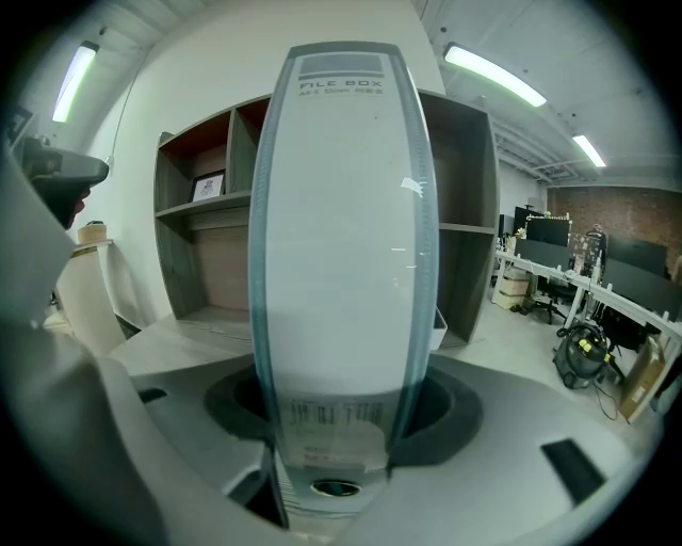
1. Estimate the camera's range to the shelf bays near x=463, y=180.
Around 33.0 cm.
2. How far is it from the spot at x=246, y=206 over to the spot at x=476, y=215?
Around 58.1 cm.
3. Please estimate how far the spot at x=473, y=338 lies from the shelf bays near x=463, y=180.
Around 42.3 cm.
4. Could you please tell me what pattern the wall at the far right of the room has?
A brick pattern
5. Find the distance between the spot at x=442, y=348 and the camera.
Around 32.4 cm.
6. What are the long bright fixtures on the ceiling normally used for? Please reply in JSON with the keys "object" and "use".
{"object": "ceiling lights", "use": "lighting up the room"}
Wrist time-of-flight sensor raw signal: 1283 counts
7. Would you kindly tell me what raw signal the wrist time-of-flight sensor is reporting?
1283 counts
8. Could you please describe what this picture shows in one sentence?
A gripper holds an upright, pale file box in front of a wooden shelving unit, with an office area of desks and monitors to the right.
